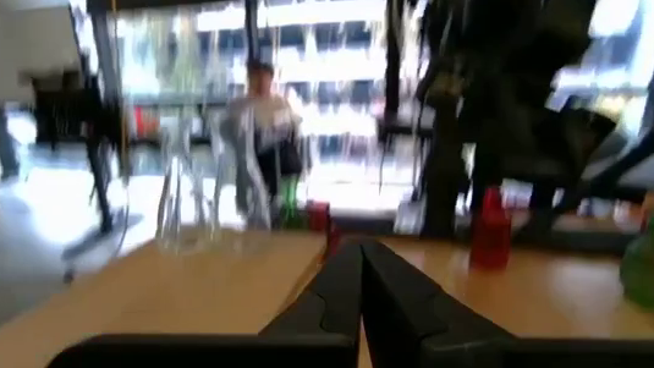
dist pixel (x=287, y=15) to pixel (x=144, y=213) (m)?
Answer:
I'd say 1.908 m.
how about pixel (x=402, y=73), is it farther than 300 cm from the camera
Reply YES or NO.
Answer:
NO
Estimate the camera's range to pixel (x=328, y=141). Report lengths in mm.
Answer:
Roughly 3241 mm.
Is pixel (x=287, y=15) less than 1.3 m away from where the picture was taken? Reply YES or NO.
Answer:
NO
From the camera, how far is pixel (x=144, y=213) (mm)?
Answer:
That's 3083 mm.
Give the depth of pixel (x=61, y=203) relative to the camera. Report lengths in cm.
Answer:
The camera is 333.4 cm from pixel (x=61, y=203).
